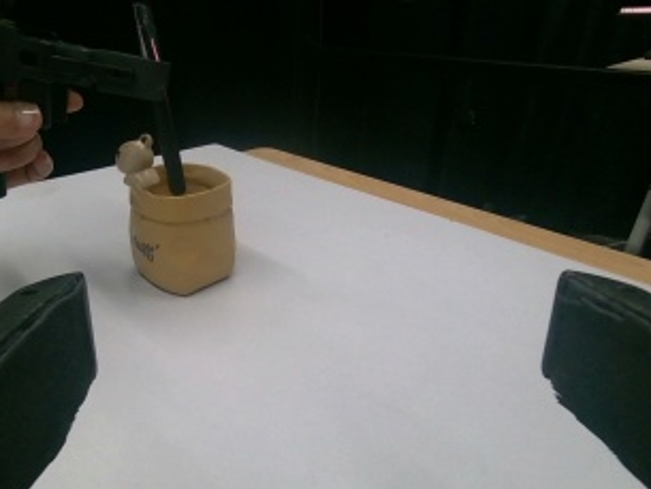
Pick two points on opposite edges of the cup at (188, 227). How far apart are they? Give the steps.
Physical size ~ 7.4 cm
Edge pixels: (132, 233), (234, 224)
Apparent size = sqrt((234 - 132)**2 + (233 - 224)**2) = 102 px
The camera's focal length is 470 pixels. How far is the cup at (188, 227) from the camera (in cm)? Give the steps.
Depth = focal length * physical size / apparent size = 470 * 7.4 / 102 = 34.1 cm
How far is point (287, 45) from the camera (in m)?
1.422
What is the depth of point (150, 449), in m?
0.220
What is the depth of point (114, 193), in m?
0.531
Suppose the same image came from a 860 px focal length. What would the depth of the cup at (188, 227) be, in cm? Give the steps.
Depth = focal length * physical size / apparent size = 860 * 7.4 / 102 = 62.4 cm
